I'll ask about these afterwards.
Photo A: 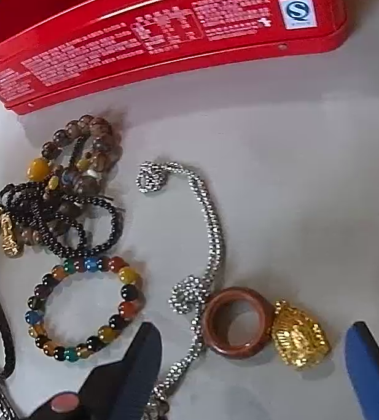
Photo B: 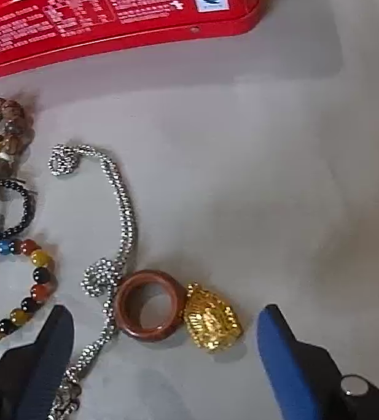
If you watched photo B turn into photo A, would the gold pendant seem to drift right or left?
right

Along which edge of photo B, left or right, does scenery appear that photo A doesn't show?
right

